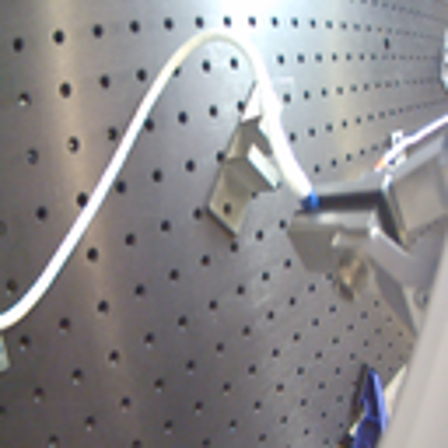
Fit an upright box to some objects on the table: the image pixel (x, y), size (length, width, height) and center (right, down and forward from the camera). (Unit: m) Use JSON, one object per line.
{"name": "metal bracket", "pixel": [246, 169], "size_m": [0.075, 0.036, 0.029], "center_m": [0.021, -0.032, 0.253]}

